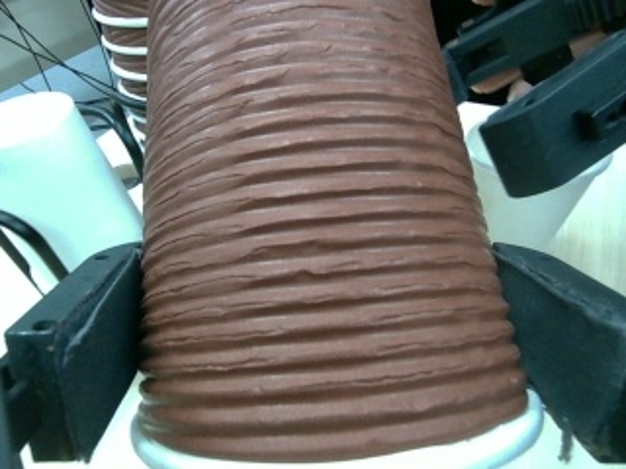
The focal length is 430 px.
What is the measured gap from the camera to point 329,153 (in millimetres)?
64

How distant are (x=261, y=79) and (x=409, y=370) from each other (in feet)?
0.159

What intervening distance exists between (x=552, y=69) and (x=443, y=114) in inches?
5.01

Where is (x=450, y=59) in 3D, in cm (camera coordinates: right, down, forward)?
(5.5, -7.1, 17.5)

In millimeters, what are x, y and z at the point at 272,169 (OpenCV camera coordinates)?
(-6, -10, 64)

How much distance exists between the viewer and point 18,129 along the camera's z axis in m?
0.184

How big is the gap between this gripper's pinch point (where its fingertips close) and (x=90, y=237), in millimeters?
156

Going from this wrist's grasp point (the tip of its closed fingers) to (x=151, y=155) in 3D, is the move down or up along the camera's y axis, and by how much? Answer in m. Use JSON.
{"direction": "up", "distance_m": 0.023}

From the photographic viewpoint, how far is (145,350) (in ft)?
0.244

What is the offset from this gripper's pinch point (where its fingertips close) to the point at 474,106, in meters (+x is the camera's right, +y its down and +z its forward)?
(0.165, -0.141, 0.339)

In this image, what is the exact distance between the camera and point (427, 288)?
2.44 inches

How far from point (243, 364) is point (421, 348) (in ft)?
0.080

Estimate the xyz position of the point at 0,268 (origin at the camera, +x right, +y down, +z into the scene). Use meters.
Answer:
(-0.251, 0.028, 0.321)

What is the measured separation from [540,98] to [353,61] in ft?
0.197

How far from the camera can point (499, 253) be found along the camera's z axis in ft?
0.277

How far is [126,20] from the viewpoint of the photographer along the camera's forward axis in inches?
8.21

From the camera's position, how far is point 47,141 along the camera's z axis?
0.185 m

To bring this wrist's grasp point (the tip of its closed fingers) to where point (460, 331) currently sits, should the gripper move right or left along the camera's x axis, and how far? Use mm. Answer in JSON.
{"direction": "right", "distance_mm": 20}

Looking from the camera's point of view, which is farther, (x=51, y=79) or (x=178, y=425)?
(x=51, y=79)

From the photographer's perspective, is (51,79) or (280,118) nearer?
(280,118)

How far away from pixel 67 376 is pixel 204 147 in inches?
1.61

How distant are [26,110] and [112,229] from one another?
0.234 feet

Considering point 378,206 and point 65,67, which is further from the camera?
point 65,67

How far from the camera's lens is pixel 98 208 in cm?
21.4

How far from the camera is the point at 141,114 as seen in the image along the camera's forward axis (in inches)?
9.80
